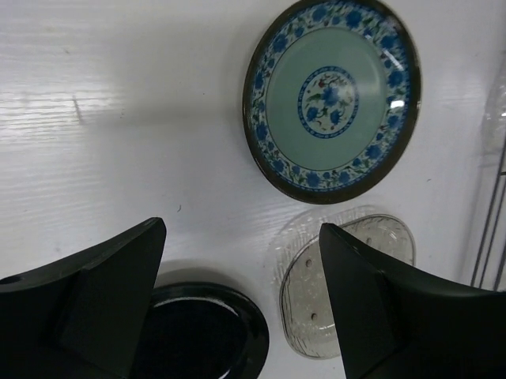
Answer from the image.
Choose whichever is farther from the gripper's fingertips, the blue plate at 332,99 or the beige plate at 308,292.
A: the beige plate
B: the blue plate
A
From the camera's view, is my hand to the right of the black plate at 202,335?
A: Yes
B: No
A
For moving the blue plate at 332,99 to the black plate at 202,335, state the direction in the image: up or down.
A: down
B: up
A
